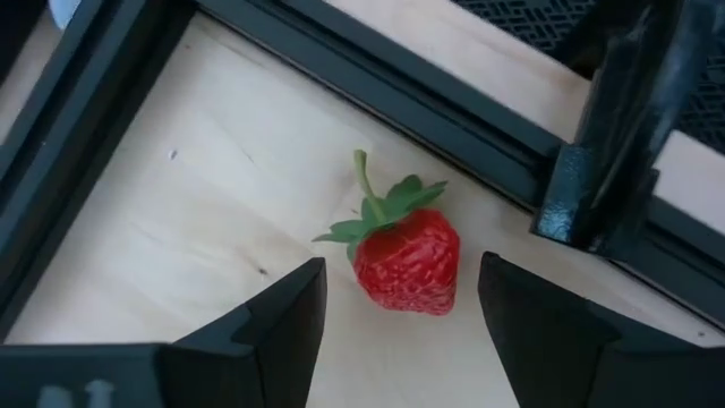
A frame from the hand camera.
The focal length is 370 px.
| wrist-cam fingertip alignment to the red strawberry @ column 409, row 260 | right by 0.002 m / up by 0.009 m |
